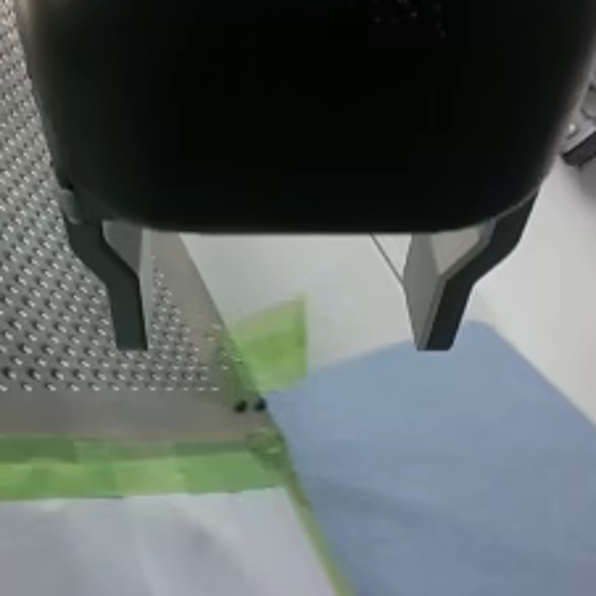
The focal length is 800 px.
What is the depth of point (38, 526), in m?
0.461
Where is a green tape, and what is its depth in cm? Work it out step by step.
Pixel: (267, 338)
Edges: (264, 312), (288, 385)
Size in the image = √((288 - 264)² + (385 - 312)²) = 77 px
True size ≈ 7.1 cm
Distance from the camera = focal length · true size / size in the image = 800 · 7.1 / 77 = 73.8 cm
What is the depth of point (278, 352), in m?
0.744
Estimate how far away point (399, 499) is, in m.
0.845
